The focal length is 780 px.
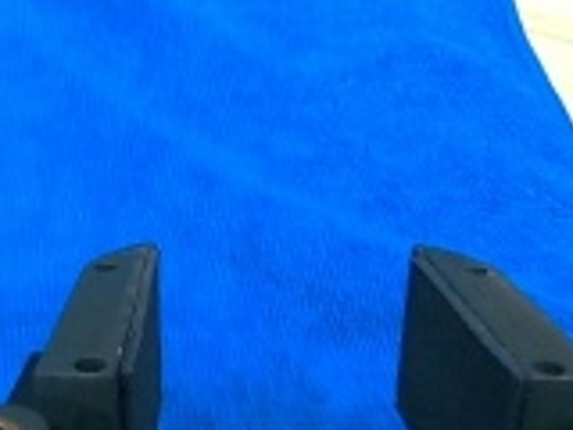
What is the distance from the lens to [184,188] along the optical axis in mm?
183

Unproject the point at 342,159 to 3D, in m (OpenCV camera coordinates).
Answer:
(0.013, -0.013, 0.195)

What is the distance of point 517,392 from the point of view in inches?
2.98

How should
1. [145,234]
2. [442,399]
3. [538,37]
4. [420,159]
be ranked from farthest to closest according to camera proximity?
1. [538,37]
2. [420,159]
3. [145,234]
4. [442,399]

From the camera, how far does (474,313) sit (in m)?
0.09

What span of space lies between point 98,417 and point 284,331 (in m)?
0.09

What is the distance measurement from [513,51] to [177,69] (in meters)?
0.10

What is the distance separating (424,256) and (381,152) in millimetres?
94

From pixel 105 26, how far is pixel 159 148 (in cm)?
4.3

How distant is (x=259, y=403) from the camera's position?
15.4cm

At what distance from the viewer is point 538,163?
20.2 cm

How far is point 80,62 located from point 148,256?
0.11m

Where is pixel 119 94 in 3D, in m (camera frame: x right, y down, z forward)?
(-0.042, -0.030, 0.197)

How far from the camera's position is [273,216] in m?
0.18

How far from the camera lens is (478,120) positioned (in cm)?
20.9

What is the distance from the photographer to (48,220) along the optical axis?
6.76 inches

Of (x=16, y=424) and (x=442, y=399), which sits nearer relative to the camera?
(x=16, y=424)

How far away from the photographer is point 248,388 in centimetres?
15.5

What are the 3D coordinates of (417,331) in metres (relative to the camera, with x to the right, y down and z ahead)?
(0.017, 0.015, 0.104)

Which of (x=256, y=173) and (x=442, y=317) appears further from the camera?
(x=256, y=173)

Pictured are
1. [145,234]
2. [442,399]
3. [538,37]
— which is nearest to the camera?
[442,399]

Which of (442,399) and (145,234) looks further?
(145,234)
